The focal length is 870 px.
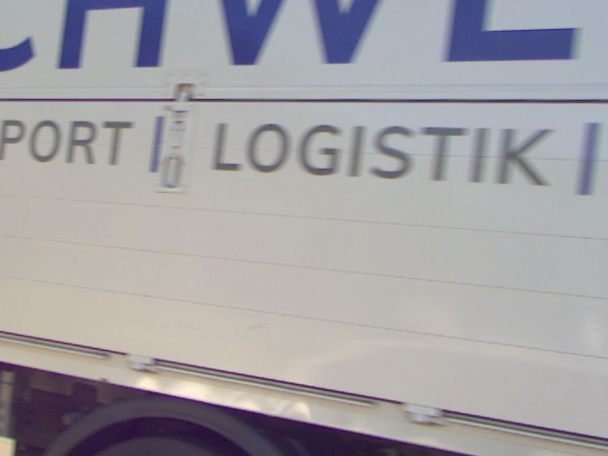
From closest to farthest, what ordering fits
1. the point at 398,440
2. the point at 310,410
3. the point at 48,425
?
the point at 398,440 < the point at 310,410 < the point at 48,425

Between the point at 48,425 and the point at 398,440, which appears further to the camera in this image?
the point at 48,425

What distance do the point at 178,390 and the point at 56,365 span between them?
20.2 inches

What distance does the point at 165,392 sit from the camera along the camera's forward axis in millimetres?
2867

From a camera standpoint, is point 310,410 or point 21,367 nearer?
point 310,410

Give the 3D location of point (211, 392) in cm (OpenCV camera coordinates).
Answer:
(-30, 52, 282)

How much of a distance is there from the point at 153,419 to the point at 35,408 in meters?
0.82

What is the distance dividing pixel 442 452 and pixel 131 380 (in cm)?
105

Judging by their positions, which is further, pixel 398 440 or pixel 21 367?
pixel 21 367

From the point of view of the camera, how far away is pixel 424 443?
2.53 metres

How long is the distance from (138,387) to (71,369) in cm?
29

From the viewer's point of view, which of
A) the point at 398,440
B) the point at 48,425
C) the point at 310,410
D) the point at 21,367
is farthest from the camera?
the point at 48,425

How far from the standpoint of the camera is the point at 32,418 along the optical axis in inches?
138

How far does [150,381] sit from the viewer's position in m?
2.92

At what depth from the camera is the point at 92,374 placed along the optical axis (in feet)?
9.76

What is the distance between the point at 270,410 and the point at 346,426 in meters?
0.24

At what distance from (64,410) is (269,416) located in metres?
1.07

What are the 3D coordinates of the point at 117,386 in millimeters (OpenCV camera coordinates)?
(-642, 527, 2935)

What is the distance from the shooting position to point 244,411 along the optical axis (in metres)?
2.76

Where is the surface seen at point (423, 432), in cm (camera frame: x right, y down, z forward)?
(34, 59, 269)

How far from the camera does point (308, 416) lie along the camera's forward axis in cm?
269

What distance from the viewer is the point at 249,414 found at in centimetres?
275

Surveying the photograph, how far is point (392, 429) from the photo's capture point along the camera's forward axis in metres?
2.59
